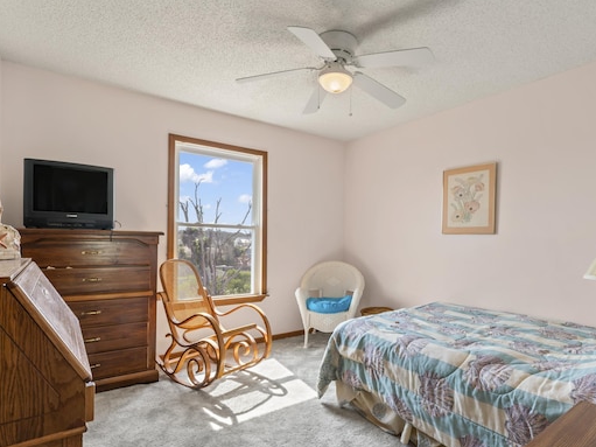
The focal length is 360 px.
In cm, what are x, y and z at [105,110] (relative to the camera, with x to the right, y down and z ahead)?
(-173, -103, 339)

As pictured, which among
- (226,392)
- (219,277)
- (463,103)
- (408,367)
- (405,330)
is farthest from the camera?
(219,277)

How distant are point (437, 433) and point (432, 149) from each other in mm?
2823

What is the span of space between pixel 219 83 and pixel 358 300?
103 inches

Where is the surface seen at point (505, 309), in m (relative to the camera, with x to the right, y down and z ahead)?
(1.87, 0.78, 3.06)

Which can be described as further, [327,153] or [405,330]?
[327,153]

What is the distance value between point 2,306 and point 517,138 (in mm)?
3545

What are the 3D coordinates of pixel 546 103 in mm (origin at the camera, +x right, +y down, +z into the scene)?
(2079, -1003, 2835)

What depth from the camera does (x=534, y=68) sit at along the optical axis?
268 cm

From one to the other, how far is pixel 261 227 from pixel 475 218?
7.61 feet

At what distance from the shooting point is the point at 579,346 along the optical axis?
1989mm

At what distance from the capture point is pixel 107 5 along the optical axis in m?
2.20

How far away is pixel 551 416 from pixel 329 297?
3.22 metres

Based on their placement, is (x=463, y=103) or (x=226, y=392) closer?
(x=226, y=392)

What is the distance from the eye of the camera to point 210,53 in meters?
2.68

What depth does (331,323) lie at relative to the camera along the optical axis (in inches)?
151

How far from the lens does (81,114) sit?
3295 millimetres

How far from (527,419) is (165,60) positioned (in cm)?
320

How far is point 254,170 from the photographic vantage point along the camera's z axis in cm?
429

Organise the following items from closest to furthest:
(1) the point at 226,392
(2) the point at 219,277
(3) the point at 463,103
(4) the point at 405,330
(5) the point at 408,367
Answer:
(5) the point at 408,367
(4) the point at 405,330
(1) the point at 226,392
(3) the point at 463,103
(2) the point at 219,277

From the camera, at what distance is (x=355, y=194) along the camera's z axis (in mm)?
4778

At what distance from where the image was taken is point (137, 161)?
11.6ft

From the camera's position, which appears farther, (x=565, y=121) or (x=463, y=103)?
(x=463, y=103)
